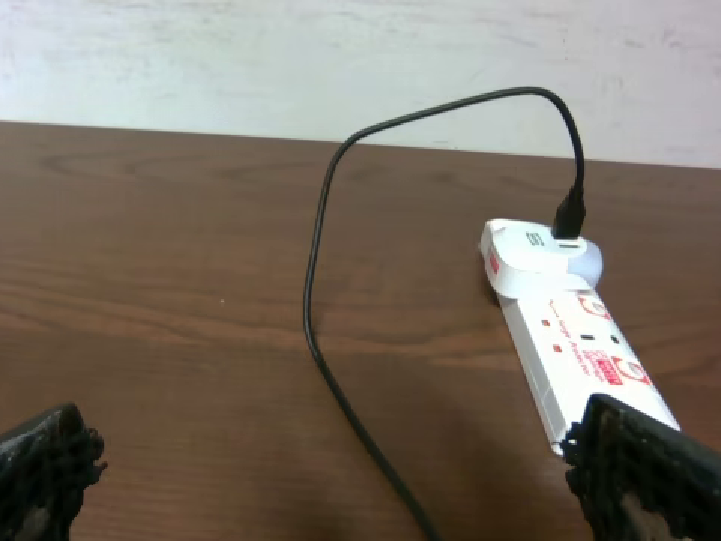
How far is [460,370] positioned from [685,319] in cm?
18.5

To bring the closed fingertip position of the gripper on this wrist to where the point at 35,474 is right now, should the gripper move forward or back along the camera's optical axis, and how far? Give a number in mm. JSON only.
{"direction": "back", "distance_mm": 24}

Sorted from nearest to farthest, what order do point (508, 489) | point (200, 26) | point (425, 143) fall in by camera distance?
point (508, 489)
point (200, 26)
point (425, 143)

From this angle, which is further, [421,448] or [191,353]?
[191,353]

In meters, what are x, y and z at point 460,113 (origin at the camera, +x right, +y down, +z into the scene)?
(0.114, -0.182, 0.572)

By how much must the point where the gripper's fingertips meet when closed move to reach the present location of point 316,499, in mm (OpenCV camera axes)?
(-14, 74, 134)

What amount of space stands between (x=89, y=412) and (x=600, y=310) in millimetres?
306

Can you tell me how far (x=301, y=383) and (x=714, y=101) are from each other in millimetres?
565

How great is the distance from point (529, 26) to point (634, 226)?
23.2 cm

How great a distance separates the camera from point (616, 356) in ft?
0.93

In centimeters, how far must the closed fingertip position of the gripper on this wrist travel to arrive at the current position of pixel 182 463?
17.4

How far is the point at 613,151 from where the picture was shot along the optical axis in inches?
23.52

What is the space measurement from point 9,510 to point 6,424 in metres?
0.23

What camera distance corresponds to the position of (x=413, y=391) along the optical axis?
0.945ft

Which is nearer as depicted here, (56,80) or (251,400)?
(251,400)

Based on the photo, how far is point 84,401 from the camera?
0.848 feet

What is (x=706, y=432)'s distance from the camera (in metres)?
0.29

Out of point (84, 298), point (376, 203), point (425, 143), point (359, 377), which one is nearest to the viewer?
point (359, 377)

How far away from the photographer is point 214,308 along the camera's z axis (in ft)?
1.08

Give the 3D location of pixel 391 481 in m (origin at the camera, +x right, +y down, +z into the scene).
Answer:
(0.015, 0.103, 0.240)

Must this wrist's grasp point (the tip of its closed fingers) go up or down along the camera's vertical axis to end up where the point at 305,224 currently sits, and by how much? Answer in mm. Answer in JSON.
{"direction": "up", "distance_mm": 75}

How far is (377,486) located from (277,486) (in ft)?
0.16

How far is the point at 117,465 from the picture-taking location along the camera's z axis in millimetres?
232

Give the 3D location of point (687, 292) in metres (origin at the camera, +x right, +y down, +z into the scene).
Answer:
(0.250, 0.017, 0.392)

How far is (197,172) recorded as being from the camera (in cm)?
49.3

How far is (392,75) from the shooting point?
544mm

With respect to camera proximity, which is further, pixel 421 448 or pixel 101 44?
pixel 101 44
